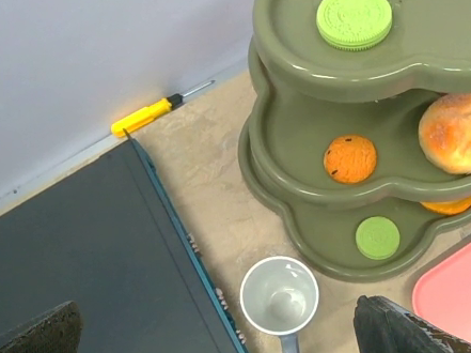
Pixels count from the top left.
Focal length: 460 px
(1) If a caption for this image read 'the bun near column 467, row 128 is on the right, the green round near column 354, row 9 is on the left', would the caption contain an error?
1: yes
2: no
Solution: 2
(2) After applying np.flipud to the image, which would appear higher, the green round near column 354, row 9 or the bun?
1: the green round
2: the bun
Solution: 2
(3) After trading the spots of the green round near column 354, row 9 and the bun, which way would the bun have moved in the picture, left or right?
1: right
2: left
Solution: 2
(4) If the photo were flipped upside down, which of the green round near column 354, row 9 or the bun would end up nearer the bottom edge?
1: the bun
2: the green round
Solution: 2
